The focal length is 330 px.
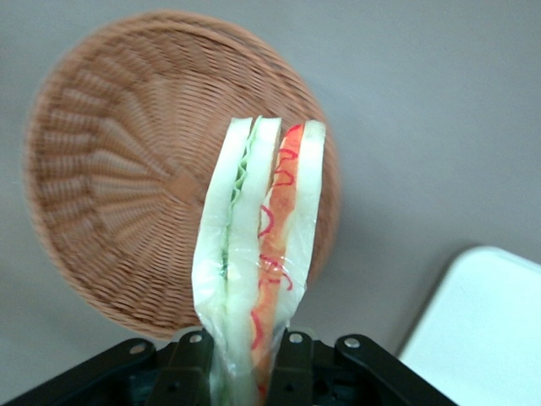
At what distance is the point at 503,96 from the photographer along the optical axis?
289 millimetres

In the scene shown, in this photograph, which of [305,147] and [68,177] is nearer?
[305,147]

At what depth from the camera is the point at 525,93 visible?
28.6cm

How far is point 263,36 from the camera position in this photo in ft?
1.005

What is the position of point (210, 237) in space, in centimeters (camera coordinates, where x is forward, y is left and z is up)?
(13.8, 2.6, -1.3)

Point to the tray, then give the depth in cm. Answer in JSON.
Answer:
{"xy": [482, 331], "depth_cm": 32.9}

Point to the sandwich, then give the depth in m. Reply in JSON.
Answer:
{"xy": [258, 255], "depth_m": 0.130}

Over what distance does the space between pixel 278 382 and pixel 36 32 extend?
41.4 centimetres

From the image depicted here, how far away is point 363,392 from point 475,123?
28.4cm

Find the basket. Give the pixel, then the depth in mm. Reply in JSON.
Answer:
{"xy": [127, 194], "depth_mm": 342}

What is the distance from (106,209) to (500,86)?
15.70 inches

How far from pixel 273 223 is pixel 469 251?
264mm

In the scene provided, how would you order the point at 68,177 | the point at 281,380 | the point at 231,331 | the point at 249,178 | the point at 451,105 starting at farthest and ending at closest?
the point at 68,177 → the point at 451,105 → the point at 249,178 → the point at 231,331 → the point at 281,380

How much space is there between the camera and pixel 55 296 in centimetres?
39.1

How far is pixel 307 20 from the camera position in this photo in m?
0.299

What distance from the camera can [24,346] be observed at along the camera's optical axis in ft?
1.347

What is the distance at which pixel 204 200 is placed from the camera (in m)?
0.331

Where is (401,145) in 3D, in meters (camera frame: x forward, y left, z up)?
(0.308, -0.122, 0.059)

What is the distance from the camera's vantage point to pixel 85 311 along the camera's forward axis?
389 millimetres

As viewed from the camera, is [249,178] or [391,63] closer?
[249,178]
